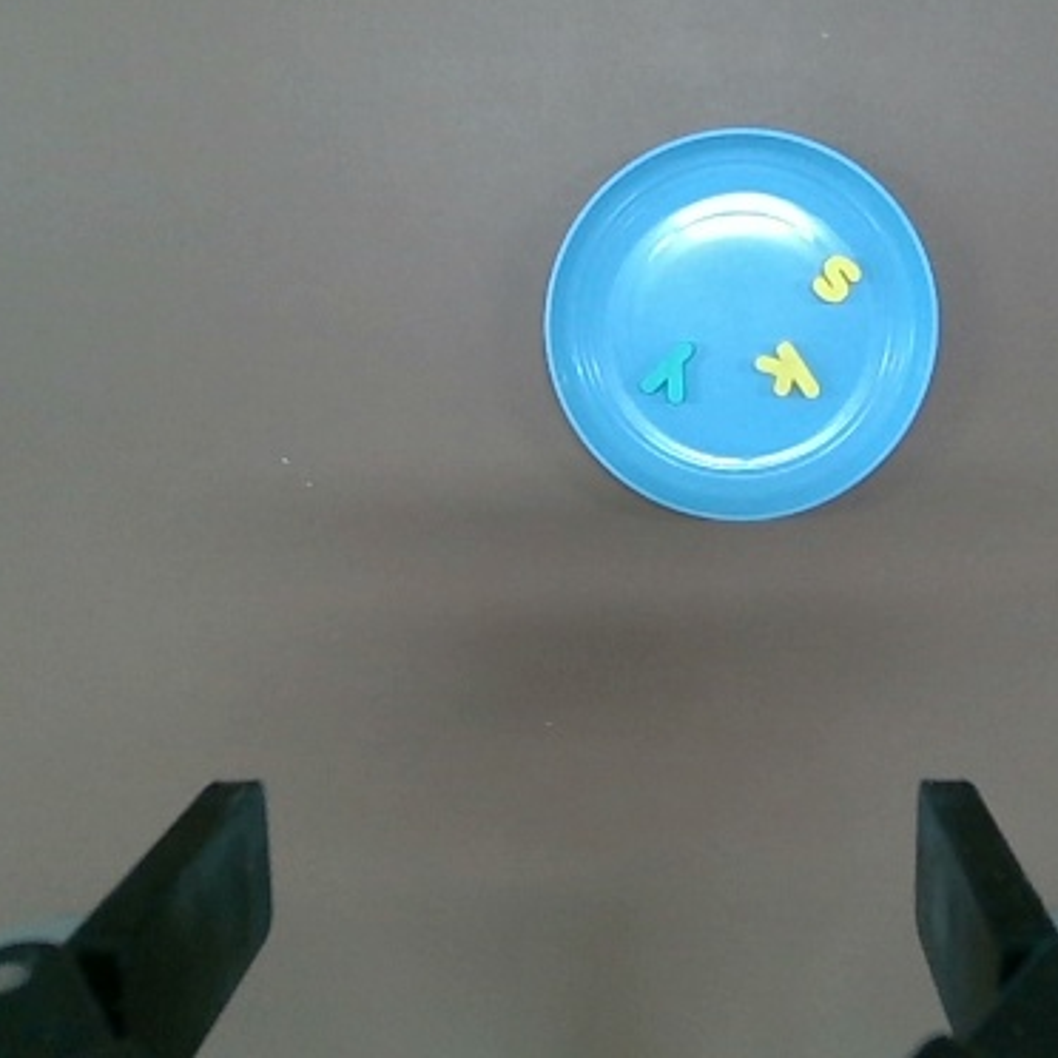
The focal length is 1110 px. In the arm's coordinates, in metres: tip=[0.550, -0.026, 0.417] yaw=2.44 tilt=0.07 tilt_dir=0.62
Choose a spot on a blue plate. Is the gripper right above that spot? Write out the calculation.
Blue plate: pixel (743, 317)
Going straight down, the gripper lands at: (659, 387)
Gap right in the picture ≈ 0.044 m
Gap up in the picture ≈ 0.036 m
Picture right, in the arm's axes = (cos(yaw), sin(yaw)) = (cos(2.44), sin(2.44)) = (-0.764, 0.645)
Picture up, in the arm's axes = (-sin(yaw), cos(yaw)) = (-0.645, -0.764)
Move = gap right × picture right + gap up × picture up = 0.044 × (-0.764, 0.645) + 0.036 × (-0.645, -0.764) = (-0.057, 0.001) m
Target = tip + move = (0.550, -0.026) + (-0.057, 0.001) = (0.493, -0.025) m
Length of the move = √((-0.057)² + 0.001²) = 0.057 m
Lined up (within 0.02 m)? 0.057 ≥ 0.02, so no
